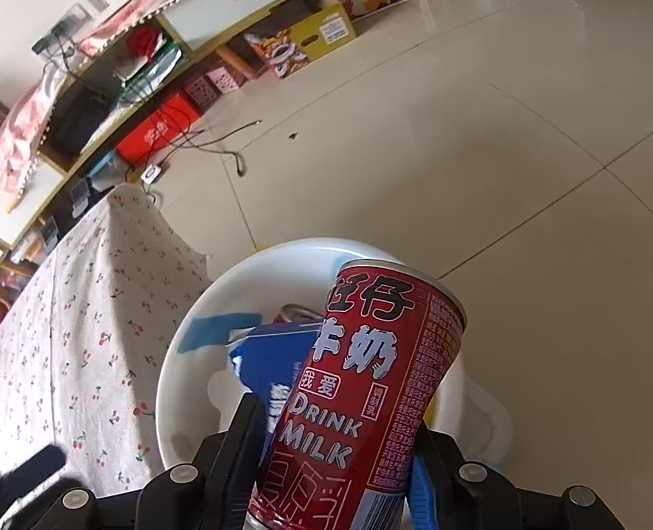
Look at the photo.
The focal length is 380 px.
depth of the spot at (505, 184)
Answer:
55.5 cm.
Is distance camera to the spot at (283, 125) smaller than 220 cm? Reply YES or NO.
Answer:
YES.
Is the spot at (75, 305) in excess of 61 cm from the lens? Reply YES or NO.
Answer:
NO.
